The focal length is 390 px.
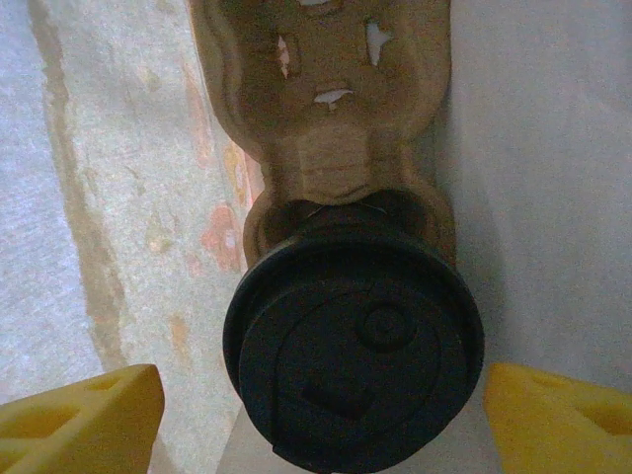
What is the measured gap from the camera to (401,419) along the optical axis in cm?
12.4

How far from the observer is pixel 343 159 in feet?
0.590

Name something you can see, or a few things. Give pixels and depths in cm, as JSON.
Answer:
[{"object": "brown pulp carrier", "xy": [326, 118], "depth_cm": 18.3}, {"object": "takeout coffee", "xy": [355, 355], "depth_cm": 11.8}]

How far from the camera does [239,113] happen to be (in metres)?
0.175

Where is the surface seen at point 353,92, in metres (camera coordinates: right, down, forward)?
(0.018, -0.076, 0.197)

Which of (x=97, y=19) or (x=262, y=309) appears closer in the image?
(x=262, y=309)

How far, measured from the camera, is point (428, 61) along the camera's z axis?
0.543 ft

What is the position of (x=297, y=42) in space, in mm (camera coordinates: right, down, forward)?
(-10, -99, 192)

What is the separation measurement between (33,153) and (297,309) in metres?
0.152

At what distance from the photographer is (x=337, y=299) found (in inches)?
4.40

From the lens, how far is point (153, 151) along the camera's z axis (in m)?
0.207

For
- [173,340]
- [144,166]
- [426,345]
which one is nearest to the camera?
[426,345]

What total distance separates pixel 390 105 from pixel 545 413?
149mm

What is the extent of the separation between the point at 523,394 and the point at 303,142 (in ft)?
0.450

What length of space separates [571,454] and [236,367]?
9.2 cm

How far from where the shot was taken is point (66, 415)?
70 mm

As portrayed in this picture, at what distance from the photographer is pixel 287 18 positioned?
18.5 cm

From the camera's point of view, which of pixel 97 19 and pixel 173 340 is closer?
pixel 97 19
